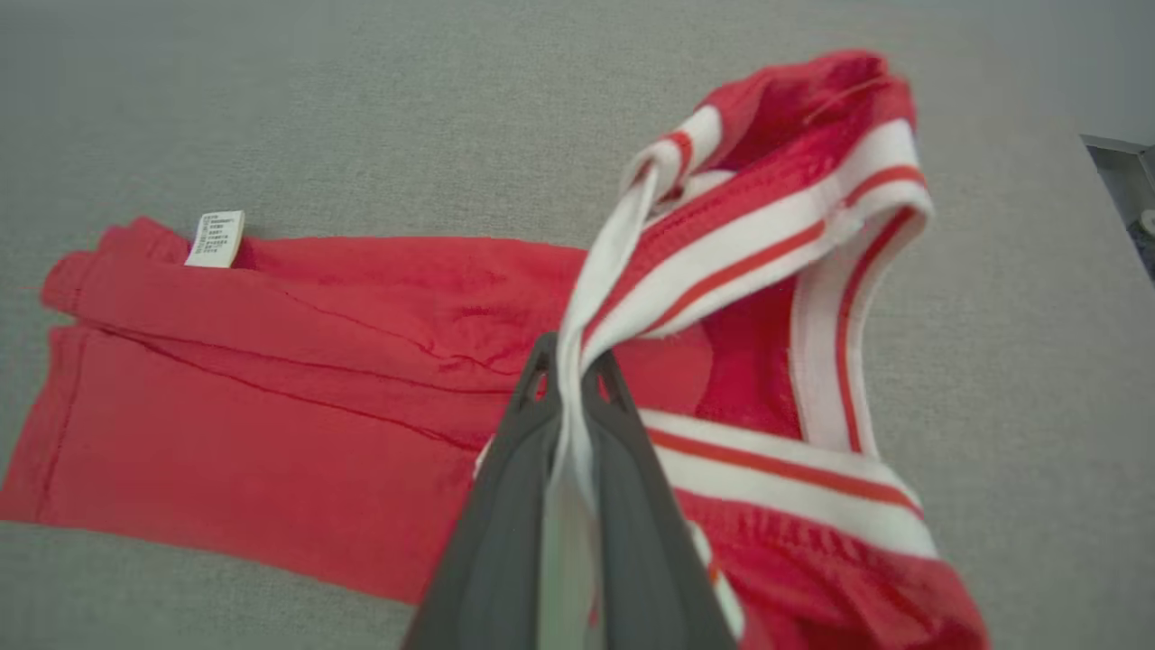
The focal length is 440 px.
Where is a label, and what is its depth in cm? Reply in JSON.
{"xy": [222, 224], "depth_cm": 21.2}
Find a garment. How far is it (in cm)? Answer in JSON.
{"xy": [266, 413], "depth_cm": 19.1}
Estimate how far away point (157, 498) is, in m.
0.18
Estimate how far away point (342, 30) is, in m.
0.30
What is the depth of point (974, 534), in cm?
18.0
